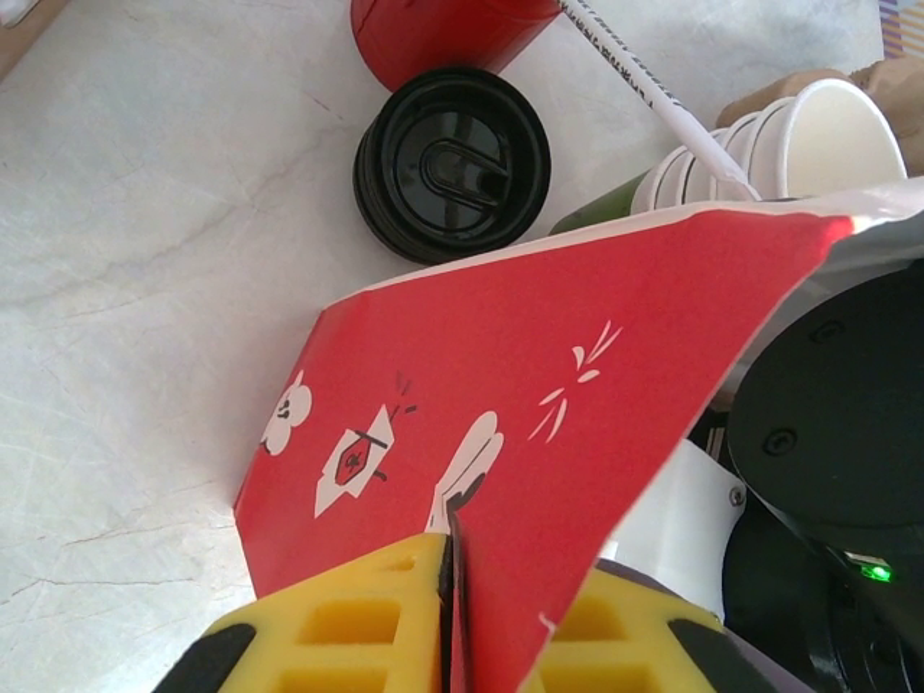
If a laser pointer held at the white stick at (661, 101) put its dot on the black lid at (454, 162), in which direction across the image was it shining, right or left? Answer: Left
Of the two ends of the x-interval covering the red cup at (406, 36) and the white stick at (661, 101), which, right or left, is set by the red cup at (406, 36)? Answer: Left
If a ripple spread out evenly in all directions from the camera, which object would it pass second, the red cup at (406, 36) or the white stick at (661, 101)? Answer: The red cup
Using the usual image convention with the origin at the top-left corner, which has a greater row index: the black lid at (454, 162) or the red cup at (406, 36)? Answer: The black lid
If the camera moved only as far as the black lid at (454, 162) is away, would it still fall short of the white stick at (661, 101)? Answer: No
